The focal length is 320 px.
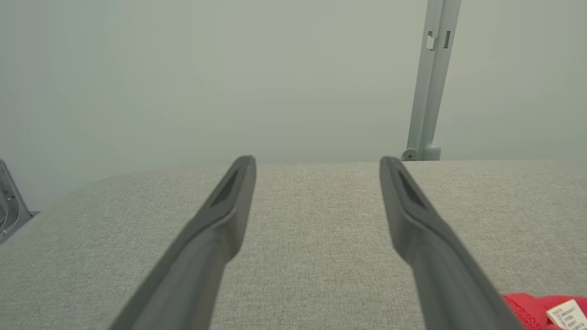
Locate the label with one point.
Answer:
(568,318)

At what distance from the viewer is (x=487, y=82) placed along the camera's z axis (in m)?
0.663

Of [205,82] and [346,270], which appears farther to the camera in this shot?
[205,82]

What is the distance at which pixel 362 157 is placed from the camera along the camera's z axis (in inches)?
29.41

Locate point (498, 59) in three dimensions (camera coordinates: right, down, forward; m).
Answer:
(0.444, -0.229, 0.637)

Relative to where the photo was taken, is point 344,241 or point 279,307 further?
point 344,241

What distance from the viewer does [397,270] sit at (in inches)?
9.99

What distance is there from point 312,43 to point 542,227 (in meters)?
0.497

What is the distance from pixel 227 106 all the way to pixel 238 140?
0.276 ft

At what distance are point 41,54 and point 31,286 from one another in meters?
0.576

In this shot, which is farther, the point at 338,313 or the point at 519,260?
the point at 519,260

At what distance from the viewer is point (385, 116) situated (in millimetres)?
699

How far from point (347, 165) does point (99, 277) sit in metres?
0.300

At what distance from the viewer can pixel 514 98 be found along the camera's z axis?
677 mm

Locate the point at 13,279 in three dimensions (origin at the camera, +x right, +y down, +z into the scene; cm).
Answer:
(-24.6, 10.1, 27.9)

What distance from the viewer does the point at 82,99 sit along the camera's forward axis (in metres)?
0.686

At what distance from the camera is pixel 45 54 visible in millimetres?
638

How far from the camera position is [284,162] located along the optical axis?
760 mm
